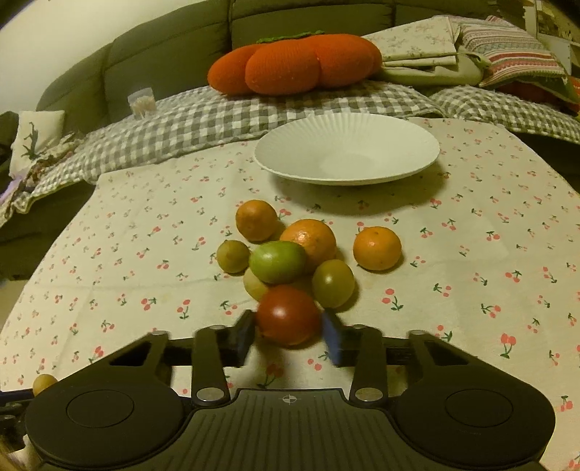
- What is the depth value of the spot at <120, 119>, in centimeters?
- Around 86.4 cm.
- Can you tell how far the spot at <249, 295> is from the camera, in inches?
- Close to 7.6 in.
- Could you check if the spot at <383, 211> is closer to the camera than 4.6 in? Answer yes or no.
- no
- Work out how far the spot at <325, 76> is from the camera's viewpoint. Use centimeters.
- It's about 38.7 cm away.
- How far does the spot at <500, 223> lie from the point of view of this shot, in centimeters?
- Estimated at 20.2 cm.
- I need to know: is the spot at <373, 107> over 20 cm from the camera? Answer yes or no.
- yes
